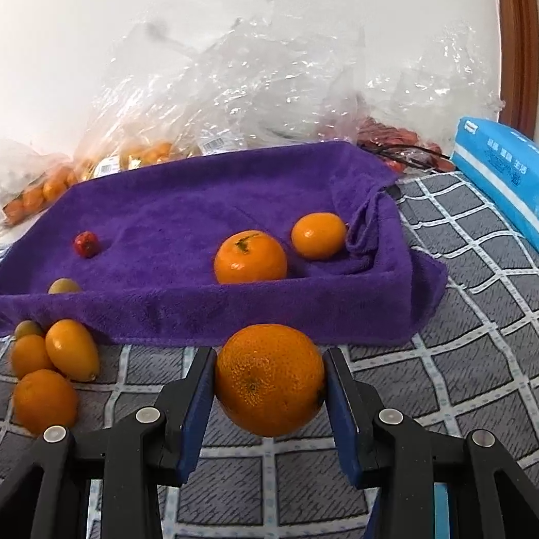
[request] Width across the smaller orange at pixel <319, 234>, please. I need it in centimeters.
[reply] Roughly 3.6 centimeters
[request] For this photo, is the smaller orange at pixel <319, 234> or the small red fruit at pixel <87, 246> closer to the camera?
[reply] The smaller orange
